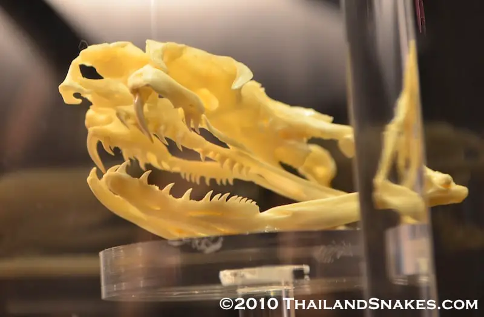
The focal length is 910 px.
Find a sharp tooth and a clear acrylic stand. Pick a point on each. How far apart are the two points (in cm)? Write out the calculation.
Sharp tooth: pixel (141, 115), depth ~ 19.4 cm
Clear acrylic stand: pixel (234, 268), depth ~ 18.3 cm
Gap in the image plane ~ 3.7 cm
Depth gap = 19.4 - 18.3 = 1.1 cm
Distance = sqrt(gap in the image plane**2 + depth gap**2) = sqrt(3.7**2 + 1.1**2) = 3.9 cm
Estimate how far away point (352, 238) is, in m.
0.19
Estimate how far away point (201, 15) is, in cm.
26.3
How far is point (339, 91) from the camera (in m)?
0.26
